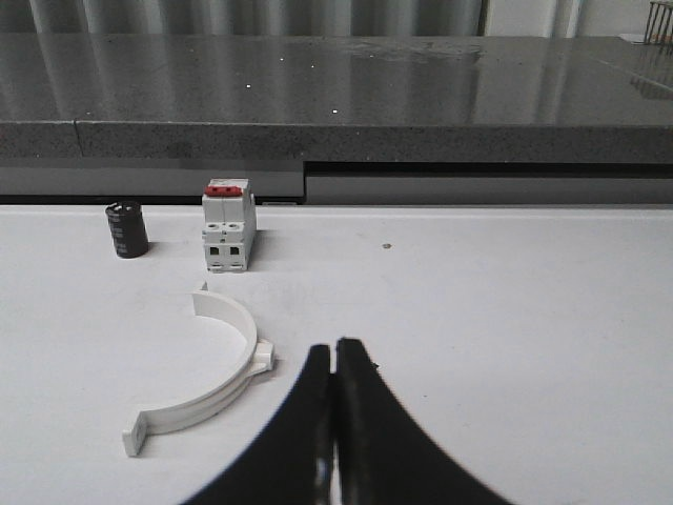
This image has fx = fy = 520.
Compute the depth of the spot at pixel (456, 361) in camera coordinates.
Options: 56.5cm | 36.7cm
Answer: 36.7cm
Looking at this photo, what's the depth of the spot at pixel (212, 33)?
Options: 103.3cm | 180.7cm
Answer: 103.3cm
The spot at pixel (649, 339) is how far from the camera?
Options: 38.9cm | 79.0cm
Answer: 38.9cm
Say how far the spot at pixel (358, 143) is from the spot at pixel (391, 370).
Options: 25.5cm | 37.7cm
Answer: 25.5cm
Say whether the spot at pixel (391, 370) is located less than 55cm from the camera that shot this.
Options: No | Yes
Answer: Yes
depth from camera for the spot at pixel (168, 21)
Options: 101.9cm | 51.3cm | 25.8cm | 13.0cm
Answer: 101.9cm
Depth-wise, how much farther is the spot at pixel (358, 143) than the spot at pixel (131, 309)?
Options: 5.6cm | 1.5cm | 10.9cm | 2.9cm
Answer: 10.9cm
